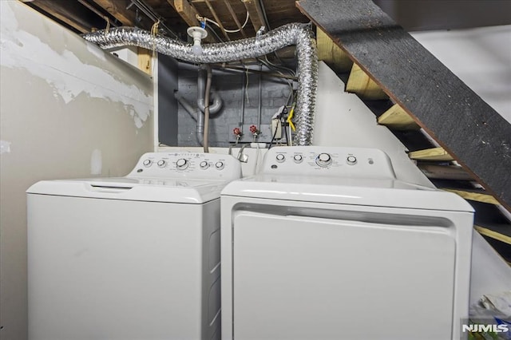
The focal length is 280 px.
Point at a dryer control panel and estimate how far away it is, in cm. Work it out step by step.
Position in the image: (329, 162)
Edges: (265, 159), (391, 164)
Size in the image = √((391 - 265)² + (164 - 159)²) = 126 px
Actual size ≈ 60.4 cm
Depth = focal length · actual size / size in the image = 280 · 60.4 / 126 = 134.2 cm
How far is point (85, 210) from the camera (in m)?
0.99
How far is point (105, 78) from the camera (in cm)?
156.0
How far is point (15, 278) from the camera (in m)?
1.19
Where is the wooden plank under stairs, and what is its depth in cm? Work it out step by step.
Position in the image: (474, 195)
Edges: (442, 187), (498, 202)
Size in the image = √((498 - 442)² + (202 - 187)²) = 58 px
Actual size ≈ 23.7 cm
Depth = focal length · actual size / size in the image = 280 · 23.7 / 58 = 114.4 cm
